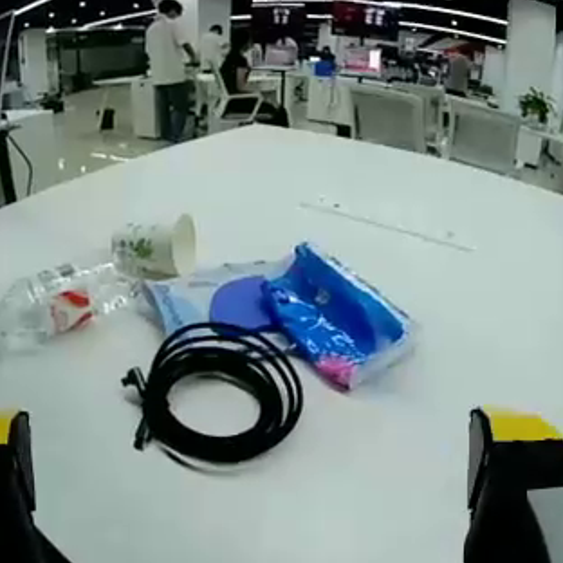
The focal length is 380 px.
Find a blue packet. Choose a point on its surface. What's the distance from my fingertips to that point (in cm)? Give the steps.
Where the fingertips would meet: at (277, 409), depth ≈ 12.8 cm
Blue packet: at (349, 331), depth ≈ 31.9 cm
Forward = object depth − fingertip depth = 31.9 − 12.8 = 19.1 cm
Right of the fingertips ≈ 7.9 cm
Down from the fingertips ≈ 1.2 cm
Straight-line distance = √(forward² + right² + down²) = √(19.1² + 7.9² + 1.2²) = 20.7 cm
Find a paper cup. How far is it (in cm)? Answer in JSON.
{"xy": [148, 249], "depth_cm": 40.3}
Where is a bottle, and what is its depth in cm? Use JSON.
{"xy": [55, 300], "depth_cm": 32.0}
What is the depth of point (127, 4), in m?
5.03
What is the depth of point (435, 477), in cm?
21.0
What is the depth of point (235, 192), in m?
0.69
